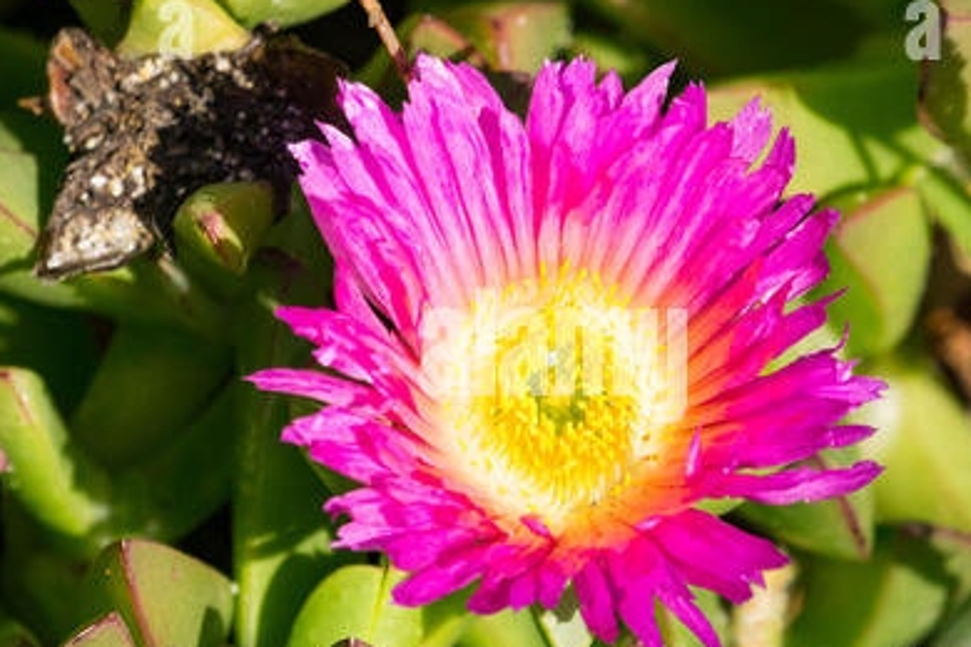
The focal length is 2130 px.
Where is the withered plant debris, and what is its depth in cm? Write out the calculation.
Pixel: (170, 138)
Edge pixels: (41, 242), (329, 58)
Size in pixels = sqrt((329 - 41)**2 + (242 - 58)**2) = 342 px
True size ~ 4.4 cm
Distance from the camera = focal length * true size / size in pixels = 2130 * 4.4 / 342 = 27.4 cm
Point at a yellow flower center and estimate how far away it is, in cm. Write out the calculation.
Pixel: (553, 396)
Edge pixels: (449, 449), (683, 337)
Size in pixels = sqrt((683 - 449)**2 + (449 - 337)**2) = 259 px
True size ~ 3.5 cm
Distance from the camera = focal length * true size / size in pixels = 2130 * 3.5 / 259 = 28.8 cm
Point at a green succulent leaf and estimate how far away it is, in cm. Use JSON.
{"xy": [272, 496], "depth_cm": 27.1}
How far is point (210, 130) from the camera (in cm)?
27.5
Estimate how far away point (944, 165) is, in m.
0.306
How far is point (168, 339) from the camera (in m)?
0.285
